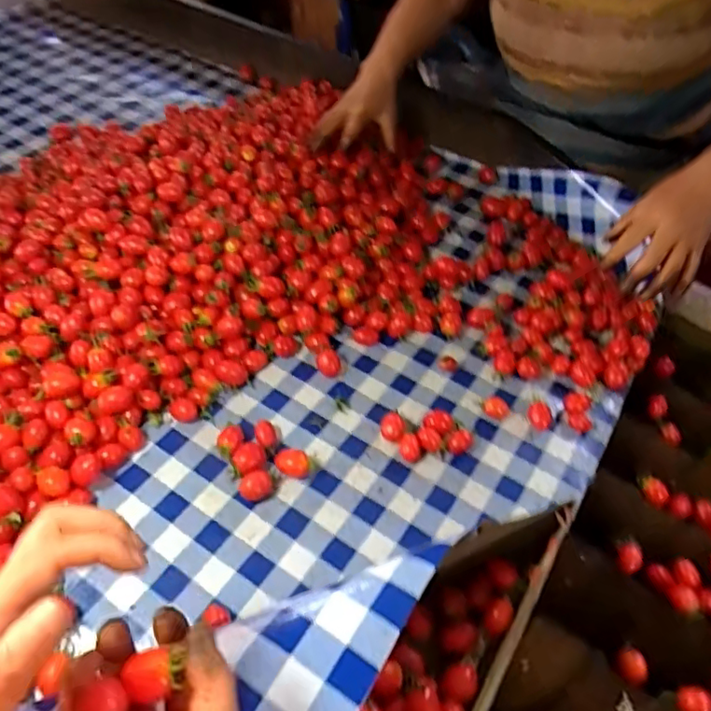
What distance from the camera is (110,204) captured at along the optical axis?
0.732 metres

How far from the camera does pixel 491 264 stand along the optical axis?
2.491ft

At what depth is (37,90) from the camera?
1.064 m

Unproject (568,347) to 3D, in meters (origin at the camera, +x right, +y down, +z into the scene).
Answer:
(0.255, -0.009, 0.688)

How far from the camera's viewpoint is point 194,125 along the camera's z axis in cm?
87.7

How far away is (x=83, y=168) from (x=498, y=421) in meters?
0.661

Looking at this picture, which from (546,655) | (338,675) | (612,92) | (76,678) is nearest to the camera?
(76,678)

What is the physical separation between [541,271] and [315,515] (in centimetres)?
46.8

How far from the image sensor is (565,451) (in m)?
0.589

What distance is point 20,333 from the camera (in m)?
0.615

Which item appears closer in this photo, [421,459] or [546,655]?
[546,655]

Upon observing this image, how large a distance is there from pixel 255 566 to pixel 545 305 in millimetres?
455

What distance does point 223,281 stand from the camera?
659 millimetres

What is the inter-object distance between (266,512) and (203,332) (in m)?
0.211

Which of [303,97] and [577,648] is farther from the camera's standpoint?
[303,97]

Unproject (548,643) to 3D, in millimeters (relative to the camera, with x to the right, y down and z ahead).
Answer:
(166, 248, 497)

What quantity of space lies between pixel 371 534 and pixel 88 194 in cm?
55.1

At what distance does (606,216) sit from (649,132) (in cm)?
12.7

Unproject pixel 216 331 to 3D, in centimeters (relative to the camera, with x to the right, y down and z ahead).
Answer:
(-14.9, -2.6, 62.0)

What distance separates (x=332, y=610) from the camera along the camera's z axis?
0.371 meters

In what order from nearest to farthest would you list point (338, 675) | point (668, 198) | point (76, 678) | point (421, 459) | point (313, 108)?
point (76, 678)
point (338, 675)
point (421, 459)
point (668, 198)
point (313, 108)

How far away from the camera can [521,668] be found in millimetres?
481

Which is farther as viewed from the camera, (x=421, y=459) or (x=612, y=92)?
(x=612, y=92)
